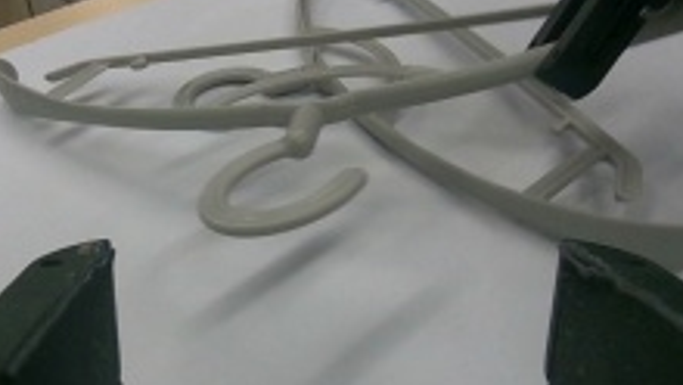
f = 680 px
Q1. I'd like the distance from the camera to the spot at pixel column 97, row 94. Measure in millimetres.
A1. Around 409 mm.

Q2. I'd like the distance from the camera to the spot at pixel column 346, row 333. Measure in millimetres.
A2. Around 258 mm.

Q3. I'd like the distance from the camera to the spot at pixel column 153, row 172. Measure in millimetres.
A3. Around 343 mm.

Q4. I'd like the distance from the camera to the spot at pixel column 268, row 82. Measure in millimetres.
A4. Around 405 mm.

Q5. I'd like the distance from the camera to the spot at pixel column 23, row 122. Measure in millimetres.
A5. Around 384 mm.

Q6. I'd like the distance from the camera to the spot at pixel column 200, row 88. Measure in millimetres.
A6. Around 406 mm.

